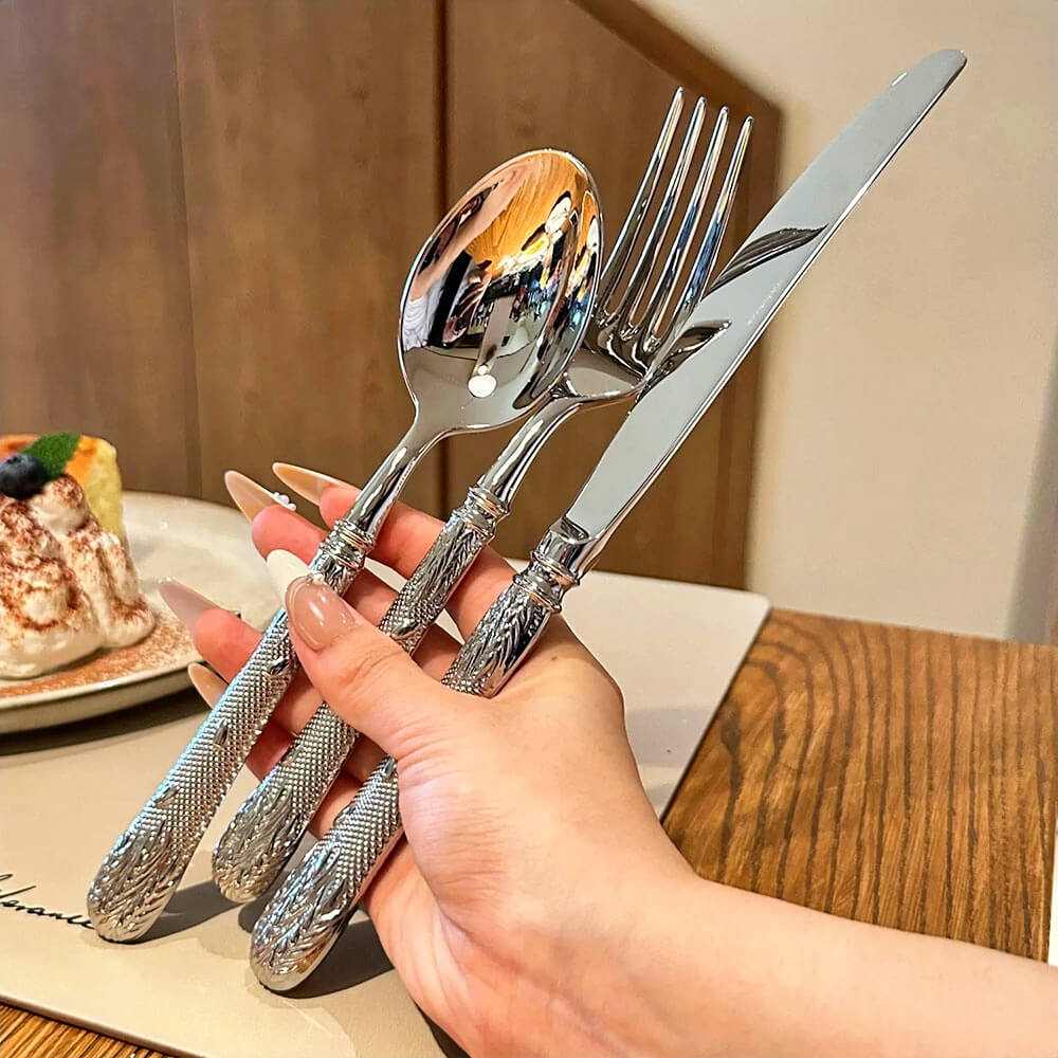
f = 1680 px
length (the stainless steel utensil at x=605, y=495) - 0.230 metres.
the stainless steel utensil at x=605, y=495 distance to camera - 0.332 metres.
